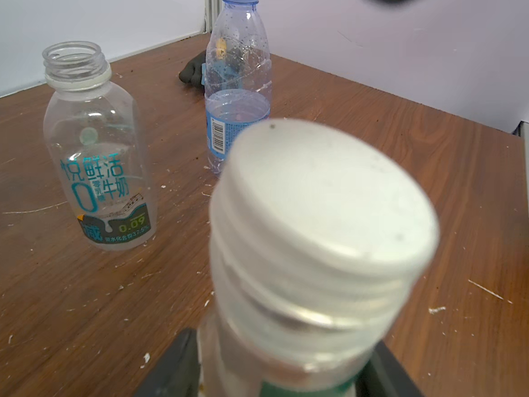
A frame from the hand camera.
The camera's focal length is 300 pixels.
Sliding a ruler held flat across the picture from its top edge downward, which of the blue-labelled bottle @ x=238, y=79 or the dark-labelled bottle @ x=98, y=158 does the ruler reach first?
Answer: the blue-labelled bottle
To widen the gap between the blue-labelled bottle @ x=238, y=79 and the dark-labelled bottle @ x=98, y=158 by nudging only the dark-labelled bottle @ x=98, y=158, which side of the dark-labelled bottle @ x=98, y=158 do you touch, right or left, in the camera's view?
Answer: right
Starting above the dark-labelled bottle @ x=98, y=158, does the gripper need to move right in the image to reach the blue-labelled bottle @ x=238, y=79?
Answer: yes
